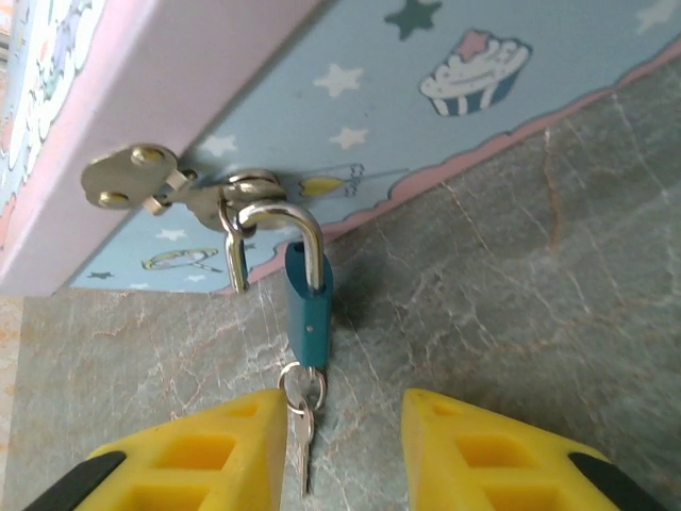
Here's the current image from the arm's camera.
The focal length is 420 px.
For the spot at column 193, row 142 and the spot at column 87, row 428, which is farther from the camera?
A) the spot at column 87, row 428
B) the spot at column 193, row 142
A
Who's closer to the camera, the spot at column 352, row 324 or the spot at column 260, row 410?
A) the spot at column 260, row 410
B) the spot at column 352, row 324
A
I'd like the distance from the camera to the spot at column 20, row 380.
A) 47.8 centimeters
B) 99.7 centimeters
A
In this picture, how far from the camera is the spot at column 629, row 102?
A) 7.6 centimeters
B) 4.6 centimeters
A
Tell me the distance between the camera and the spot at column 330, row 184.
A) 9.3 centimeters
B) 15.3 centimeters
A
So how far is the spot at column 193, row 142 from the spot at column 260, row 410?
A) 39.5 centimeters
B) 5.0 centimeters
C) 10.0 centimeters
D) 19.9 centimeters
B
